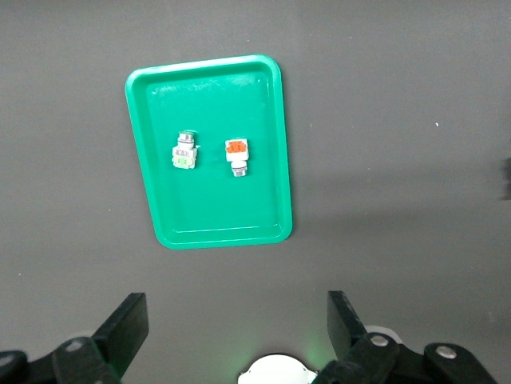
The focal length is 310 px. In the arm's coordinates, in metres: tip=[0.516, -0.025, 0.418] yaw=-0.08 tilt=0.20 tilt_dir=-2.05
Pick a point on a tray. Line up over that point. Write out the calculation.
Tray: at (223, 216)
Going straight down, the gripper lands at: (269, 168)
Error right in the picture ≈ -0.091 m
Error up in the picture ≈ -0.096 m
Picture right, in the arm's axes = (cos(yaw), sin(yaw)) = (cos(-0.08), sin(-0.08)) = (0.997, -0.080)
Picture up, in the arm's axes = (-sin(yaw), cos(yaw)) = (0.080, 0.997)
Move = error right × picture right + error up × picture up = -0.091 × (0.997, -0.080) + (-0.096) × (0.080, 0.997) = (-0.098, -0.088) m
Target = tip + move = (0.516, -0.025) + (-0.098, -0.088) = (0.418, -0.113) m
Distance to move = √((-0.098)² + (-0.088)²) = 0.132 m
Lined up to begin with (within 0.02 m)? 0.132 ≥ 0.02, so no
